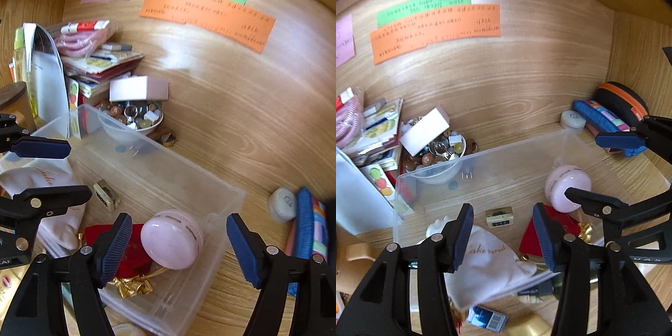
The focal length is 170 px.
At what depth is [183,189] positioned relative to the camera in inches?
8.64

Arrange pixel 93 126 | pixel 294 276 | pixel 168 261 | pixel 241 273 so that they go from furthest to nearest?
pixel 93 126 → pixel 241 273 → pixel 168 261 → pixel 294 276

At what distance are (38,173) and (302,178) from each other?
1.280 feet

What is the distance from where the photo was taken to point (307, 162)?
0.219m

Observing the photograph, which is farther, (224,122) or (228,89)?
(224,122)

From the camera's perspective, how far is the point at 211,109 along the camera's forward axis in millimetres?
261

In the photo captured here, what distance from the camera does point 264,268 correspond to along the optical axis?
0.188ft

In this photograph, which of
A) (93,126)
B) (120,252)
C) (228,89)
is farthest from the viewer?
(93,126)

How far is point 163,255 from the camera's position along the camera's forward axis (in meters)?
0.150

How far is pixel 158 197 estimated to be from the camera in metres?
0.236

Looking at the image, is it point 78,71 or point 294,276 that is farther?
point 78,71

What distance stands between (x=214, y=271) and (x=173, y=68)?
11.15 inches

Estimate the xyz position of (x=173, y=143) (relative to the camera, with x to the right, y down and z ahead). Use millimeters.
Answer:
(11, -47, 322)

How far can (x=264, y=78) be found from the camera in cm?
19.0

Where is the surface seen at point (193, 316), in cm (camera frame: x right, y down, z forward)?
(1.7, 10.7, 8.7)

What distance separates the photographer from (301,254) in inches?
6.23

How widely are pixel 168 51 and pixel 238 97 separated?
136 mm

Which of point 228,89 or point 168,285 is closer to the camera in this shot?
point 168,285

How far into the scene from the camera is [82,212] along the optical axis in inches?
7.01

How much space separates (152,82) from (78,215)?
202 millimetres

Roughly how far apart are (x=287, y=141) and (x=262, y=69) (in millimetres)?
122

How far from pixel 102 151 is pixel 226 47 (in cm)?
25.5

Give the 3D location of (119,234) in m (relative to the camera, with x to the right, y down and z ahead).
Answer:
(-0.029, 0.039, 0.092)
